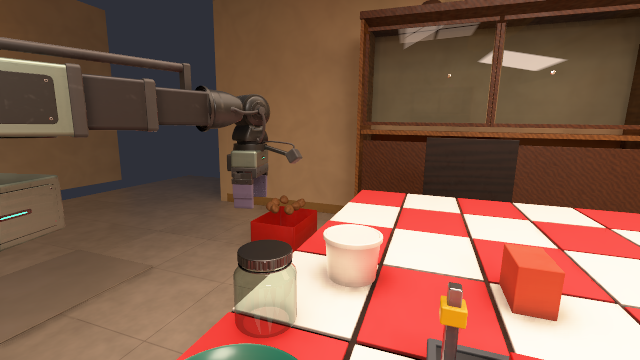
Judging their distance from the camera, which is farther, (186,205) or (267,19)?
(186,205)

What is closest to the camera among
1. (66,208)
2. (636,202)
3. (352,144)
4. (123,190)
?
(636,202)

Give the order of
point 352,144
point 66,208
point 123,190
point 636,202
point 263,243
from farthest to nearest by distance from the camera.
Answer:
1. point 123,190
2. point 66,208
3. point 352,144
4. point 636,202
5. point 263,243

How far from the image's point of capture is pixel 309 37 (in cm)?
341.3

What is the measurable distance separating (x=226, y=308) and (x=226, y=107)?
4.980 feet

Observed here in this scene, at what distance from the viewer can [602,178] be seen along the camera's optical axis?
2270mm

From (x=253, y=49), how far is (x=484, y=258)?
3641 mm

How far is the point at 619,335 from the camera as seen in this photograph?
434 millimetres

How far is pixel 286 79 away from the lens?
141.13 inches

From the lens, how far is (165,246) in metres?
2.616

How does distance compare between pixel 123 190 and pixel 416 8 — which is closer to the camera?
pixel 416 8

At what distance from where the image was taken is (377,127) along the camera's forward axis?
10.900 feet

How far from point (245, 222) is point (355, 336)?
298.5 centimetres

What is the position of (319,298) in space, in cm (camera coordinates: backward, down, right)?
(-51.4, 19.9, -0.1)

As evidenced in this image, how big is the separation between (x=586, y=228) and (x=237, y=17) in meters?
3.891

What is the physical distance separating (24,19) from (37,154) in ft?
5.917

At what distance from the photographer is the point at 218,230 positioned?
9.932 feet

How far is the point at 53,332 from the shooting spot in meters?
1.532

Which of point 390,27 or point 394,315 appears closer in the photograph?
point 394,315

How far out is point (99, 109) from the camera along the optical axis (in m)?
0.430

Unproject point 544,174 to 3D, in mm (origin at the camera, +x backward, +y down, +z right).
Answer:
(-2389, -43, 1751)

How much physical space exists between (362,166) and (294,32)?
1.789 m

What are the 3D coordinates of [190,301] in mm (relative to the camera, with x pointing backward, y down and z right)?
(-1818, 721, -769)
